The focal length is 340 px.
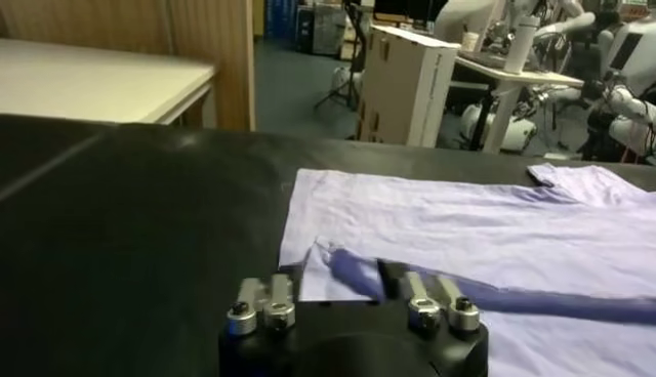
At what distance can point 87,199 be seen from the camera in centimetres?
34.8

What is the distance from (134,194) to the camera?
36.3cm

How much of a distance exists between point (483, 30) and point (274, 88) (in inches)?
92.68

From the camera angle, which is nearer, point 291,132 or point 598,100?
point 598,100

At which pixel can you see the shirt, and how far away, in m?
[472, 231], 0.362 m

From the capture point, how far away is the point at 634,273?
1.076 ft

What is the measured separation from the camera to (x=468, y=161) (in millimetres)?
525

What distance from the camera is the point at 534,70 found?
1.337 m

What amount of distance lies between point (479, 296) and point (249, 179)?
279 millimetres

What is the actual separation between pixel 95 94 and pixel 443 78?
3.183ft

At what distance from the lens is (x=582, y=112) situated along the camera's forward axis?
157.57 inches

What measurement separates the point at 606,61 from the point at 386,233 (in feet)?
6.842

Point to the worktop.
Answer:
(133, 216)

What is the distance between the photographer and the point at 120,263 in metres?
0.276

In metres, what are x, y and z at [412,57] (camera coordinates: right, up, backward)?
(0.287, 0.447, -1.144)

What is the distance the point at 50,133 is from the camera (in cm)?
47.2

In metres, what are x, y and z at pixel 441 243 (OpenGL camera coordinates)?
(0.114, -0.055, -0.340)

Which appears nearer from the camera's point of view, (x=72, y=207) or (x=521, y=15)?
(x=72, y=207)

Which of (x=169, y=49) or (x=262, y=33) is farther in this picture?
(x=262, y=33)
